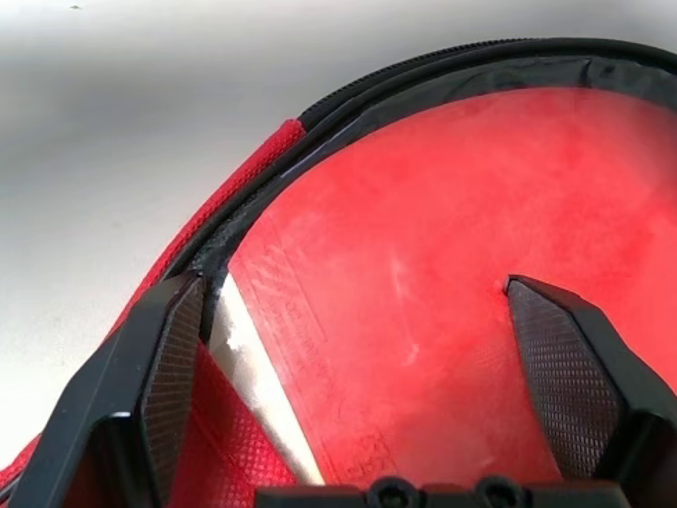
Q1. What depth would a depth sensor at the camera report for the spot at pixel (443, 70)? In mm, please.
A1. 132 millimeters

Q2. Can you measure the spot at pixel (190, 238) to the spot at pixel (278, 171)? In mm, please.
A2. 25 millimeters

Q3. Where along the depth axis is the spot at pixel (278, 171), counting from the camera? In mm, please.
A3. 126 millimeters

